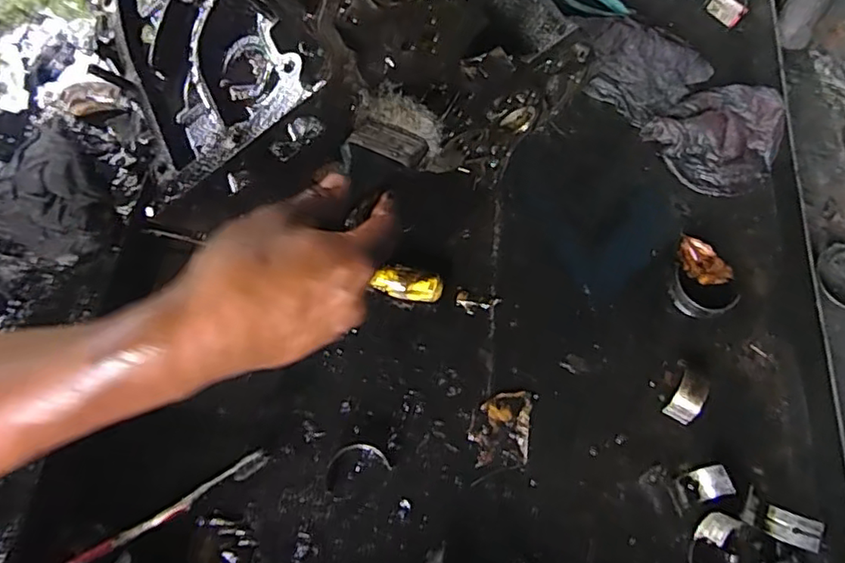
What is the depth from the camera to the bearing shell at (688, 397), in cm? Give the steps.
Opposite edges: (702, 374), (675, 421)
Real span across the line of sight ~ 5.2 cm
Span in the image = sqrt((702 - 675)**2 + (421 - 374)**2) = 54 px
Focal length ~ 580 px
Depth = focal length * real span / span in the image = 580 * 5.2 / 54 = 55.9 cm
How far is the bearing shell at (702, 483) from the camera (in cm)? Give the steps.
Opposite edges: (676, 491), (729, 475)
Real span across the line of sight ~ 5.0 cm
Span in the image = sqrt((729 - 676)**2 + (491 - 475)**2) = 55 px
Depth = focal length * real span / span in the image = 580 * 5.0 / 55 = 52.7 cm
